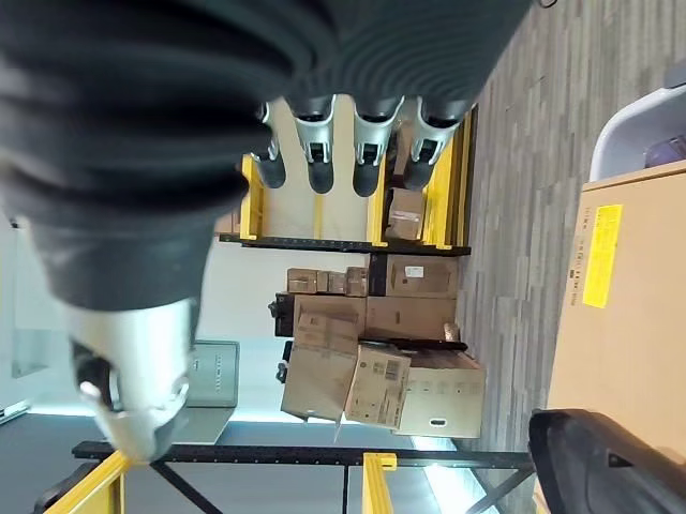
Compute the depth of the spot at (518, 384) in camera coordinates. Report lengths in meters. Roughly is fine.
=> About 1.2 meters
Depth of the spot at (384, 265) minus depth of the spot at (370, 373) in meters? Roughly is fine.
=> About 0.3 meters
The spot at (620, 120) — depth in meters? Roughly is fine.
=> About 0.4 meters
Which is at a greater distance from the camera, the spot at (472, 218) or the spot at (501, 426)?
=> The spot at (472, 218)
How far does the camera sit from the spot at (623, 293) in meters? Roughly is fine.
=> About 0.3 meters
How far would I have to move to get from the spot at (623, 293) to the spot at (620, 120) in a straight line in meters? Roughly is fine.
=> About 0.2 meters
